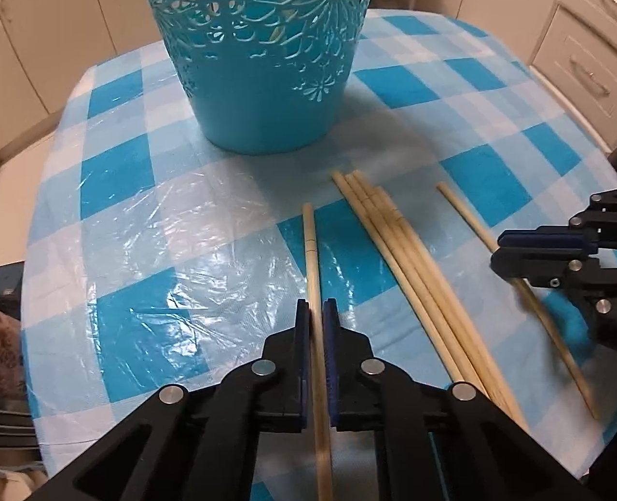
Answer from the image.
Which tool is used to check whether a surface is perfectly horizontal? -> A spirit level.
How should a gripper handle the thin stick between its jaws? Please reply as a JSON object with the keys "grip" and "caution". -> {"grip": "Close the jaws gently on the sides of the stick, near its middle.", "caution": "Avoid excessive force or bending, as a thin stick may snap."}
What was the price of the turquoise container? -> The photo cannot show its price.
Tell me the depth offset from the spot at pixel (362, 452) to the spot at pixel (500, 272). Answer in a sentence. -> It's 0.034m farther away.
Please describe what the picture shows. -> Black gripper jaws are positioned around one of several thin, light-coloured sticks lying on a blue and white checked tablecloth, with a turquoise container decorated with a cut-out pattern standing behind them.
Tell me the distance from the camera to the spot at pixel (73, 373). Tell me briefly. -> About 0.109m from the camera.
